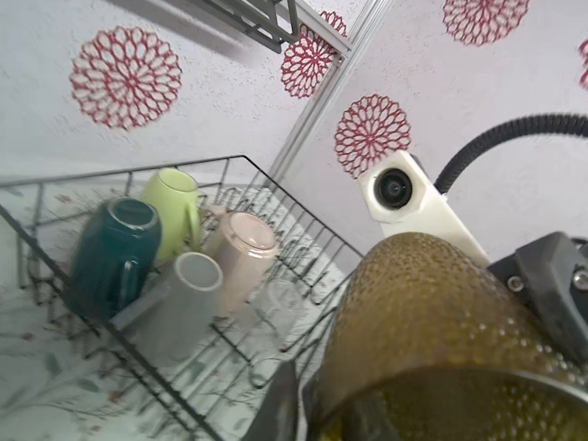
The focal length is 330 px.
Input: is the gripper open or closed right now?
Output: it looks open, with an amber-brown cup between its jaws.
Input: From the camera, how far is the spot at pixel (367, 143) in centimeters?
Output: 82.0 cm.
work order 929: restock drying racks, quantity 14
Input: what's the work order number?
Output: the work order number is 929.
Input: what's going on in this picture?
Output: a gripper is holding a speckled amber-brown cup next to a black wire dish rack with several upside-down mugs in it, in front of a white wall with red flower patterns.
